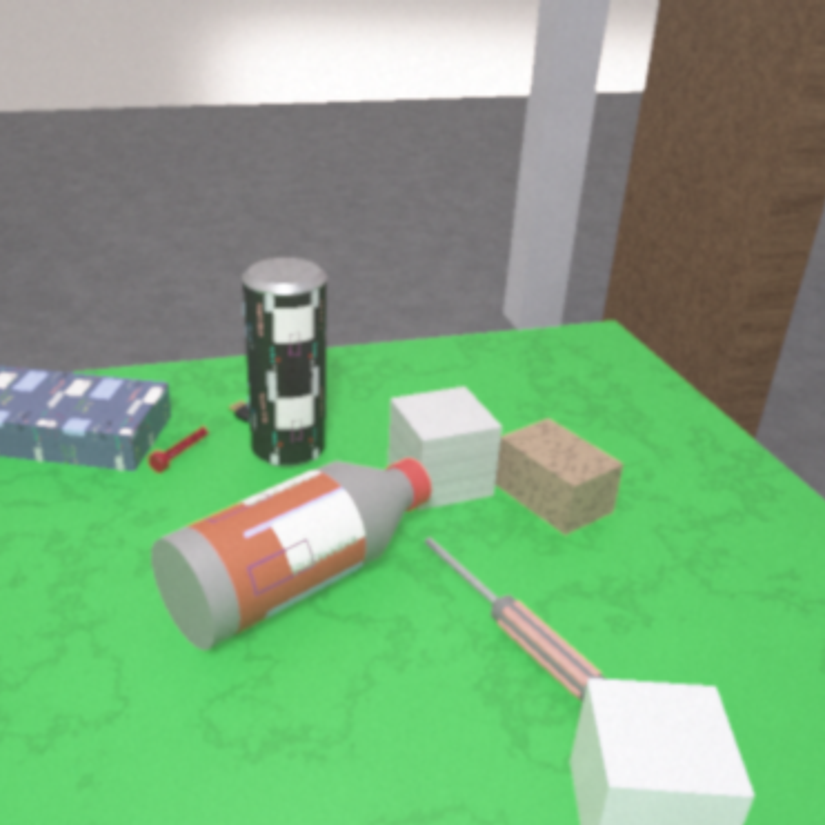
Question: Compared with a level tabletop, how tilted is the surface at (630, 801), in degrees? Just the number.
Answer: 90

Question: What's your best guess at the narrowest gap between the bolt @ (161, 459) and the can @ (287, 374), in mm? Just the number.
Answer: 31

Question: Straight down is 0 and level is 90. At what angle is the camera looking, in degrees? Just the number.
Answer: 60

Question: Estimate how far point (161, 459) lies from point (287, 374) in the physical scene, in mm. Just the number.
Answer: 105

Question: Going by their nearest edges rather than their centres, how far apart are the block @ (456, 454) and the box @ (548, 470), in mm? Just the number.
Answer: 6

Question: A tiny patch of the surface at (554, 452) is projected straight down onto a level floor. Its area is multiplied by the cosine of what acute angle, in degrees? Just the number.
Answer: 0

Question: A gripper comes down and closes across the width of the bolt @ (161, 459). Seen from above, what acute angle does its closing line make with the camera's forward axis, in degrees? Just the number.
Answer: 62

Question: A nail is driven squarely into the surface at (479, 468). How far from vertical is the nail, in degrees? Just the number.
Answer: 90

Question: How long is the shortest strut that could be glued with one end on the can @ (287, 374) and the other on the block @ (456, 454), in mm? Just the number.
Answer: 45

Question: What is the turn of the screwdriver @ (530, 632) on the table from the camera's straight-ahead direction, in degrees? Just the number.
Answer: 38

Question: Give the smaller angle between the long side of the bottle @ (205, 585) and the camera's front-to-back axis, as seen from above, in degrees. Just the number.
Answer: 45

